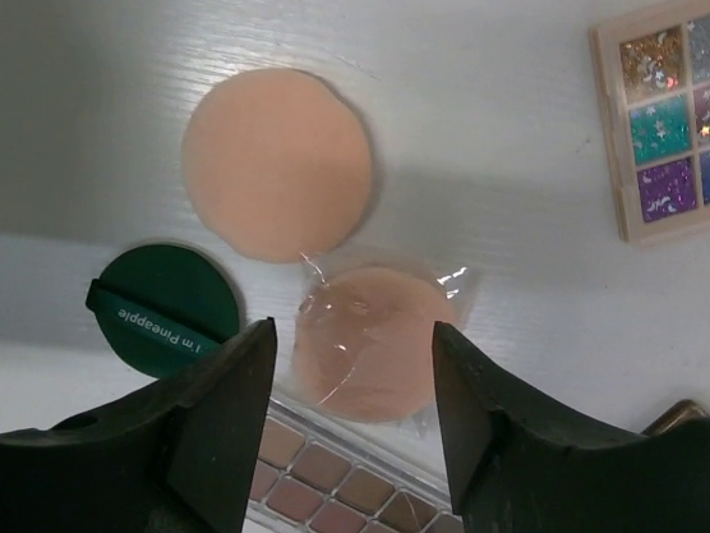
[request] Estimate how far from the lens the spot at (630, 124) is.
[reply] Approximately 5.9 in.
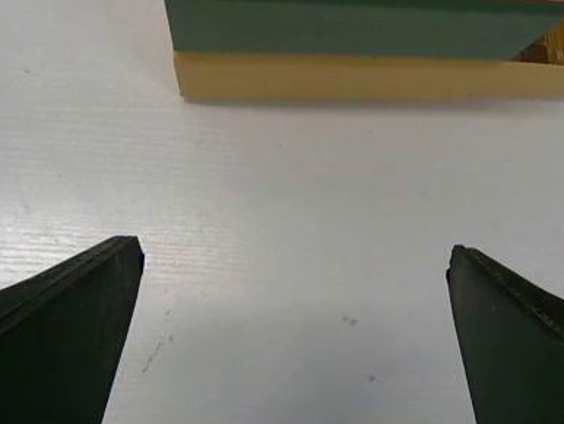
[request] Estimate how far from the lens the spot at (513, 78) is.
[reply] Approximately 14.4 in.
